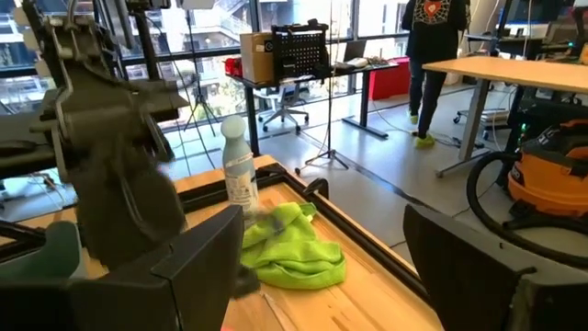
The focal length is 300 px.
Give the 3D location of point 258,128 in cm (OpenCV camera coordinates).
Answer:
(-51.3, -45.8, 371.1)

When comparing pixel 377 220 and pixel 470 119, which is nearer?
pixel 377 220

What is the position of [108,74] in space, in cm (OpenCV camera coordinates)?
(-20.1, -9.5, 31.0)

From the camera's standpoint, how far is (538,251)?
5.451 ft

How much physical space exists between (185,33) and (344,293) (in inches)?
141.95

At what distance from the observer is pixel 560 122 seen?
6.917 ft

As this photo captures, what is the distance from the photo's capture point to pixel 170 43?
3.33 m

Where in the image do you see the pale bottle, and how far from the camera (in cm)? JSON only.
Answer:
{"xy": [240, 175], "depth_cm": 56.0}

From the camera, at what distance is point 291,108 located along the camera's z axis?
3.99 metres

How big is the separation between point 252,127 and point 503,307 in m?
2.96

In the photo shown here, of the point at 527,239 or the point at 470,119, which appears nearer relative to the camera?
the point at 527,239

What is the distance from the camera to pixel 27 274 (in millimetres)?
476

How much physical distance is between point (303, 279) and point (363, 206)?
1.80m

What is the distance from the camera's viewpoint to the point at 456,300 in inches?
3.04

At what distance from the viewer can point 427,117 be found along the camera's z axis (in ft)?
9.82

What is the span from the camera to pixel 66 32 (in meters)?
0.30

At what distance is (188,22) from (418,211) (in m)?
3.81

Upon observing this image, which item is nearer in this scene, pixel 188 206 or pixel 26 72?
pixel 188 206
